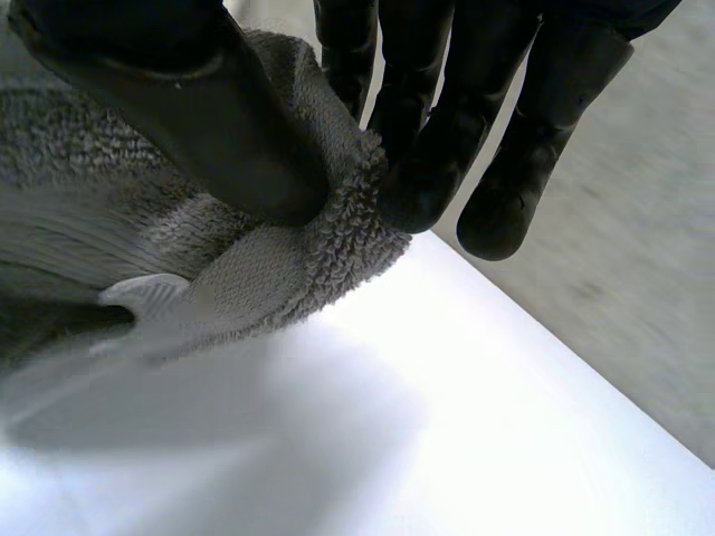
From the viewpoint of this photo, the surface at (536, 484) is 34.0cm away.
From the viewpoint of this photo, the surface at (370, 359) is 36.4cm away.
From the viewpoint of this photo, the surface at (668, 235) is 49.3cm away.
